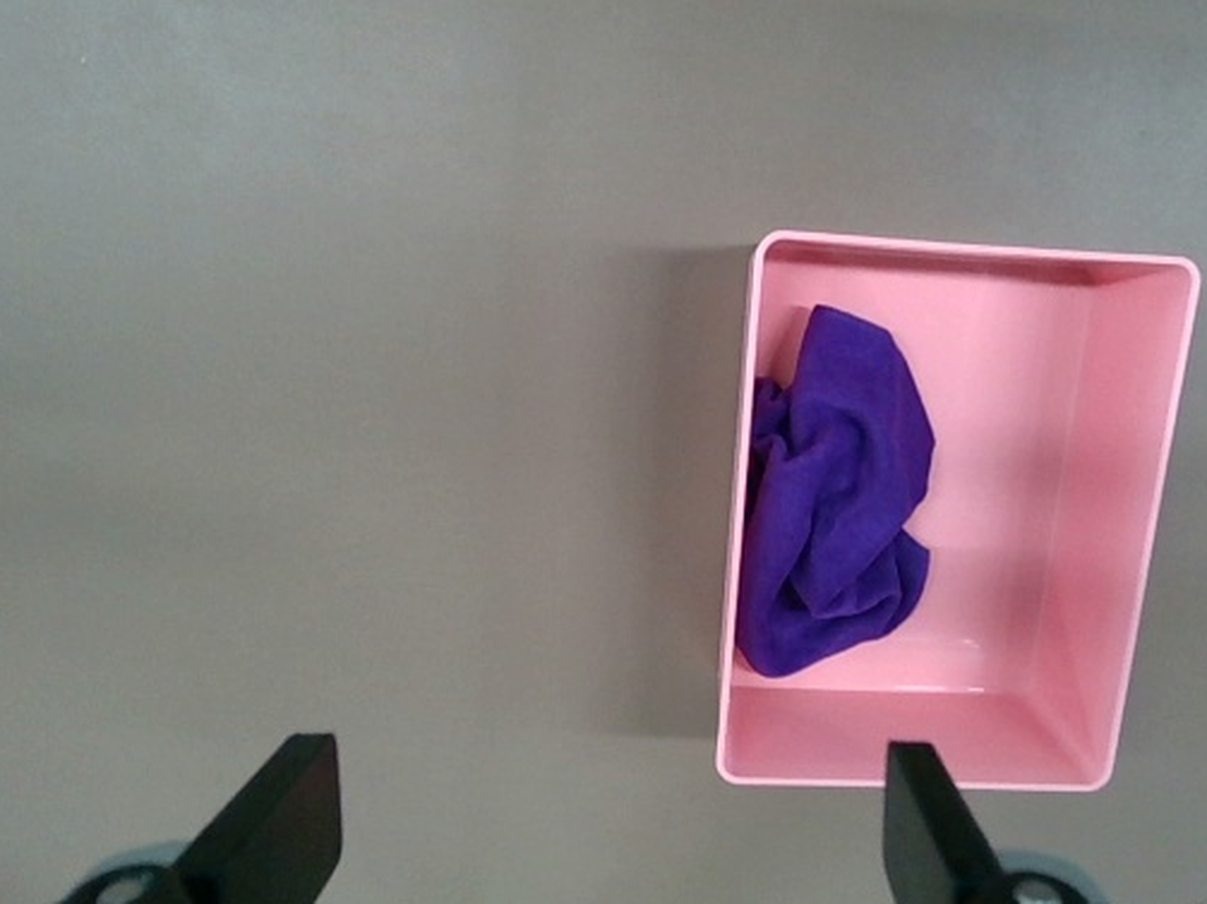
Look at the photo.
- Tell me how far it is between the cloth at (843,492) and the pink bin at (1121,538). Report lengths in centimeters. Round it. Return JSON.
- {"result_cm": 17}
